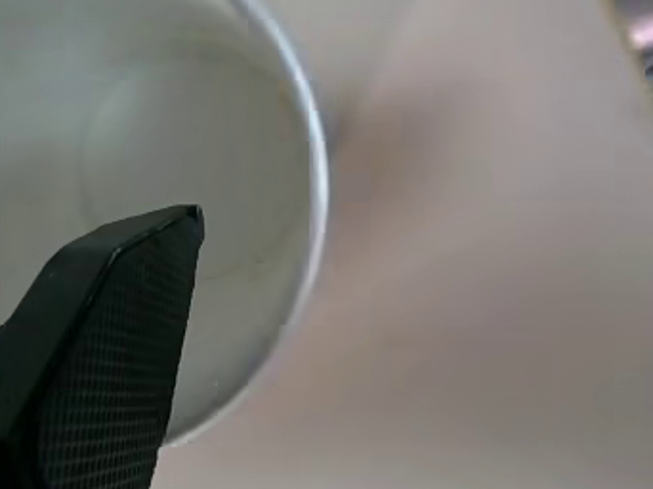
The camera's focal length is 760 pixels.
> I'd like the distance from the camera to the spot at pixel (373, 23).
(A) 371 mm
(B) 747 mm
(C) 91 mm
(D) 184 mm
D
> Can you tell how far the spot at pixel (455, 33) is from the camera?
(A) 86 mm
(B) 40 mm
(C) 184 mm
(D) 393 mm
C
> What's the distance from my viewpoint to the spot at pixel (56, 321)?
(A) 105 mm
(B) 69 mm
B
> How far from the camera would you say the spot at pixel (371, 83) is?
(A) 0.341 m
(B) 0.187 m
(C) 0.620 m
B
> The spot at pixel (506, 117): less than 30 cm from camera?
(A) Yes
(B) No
A
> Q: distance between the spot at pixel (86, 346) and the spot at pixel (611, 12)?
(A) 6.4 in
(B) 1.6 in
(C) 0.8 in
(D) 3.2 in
A
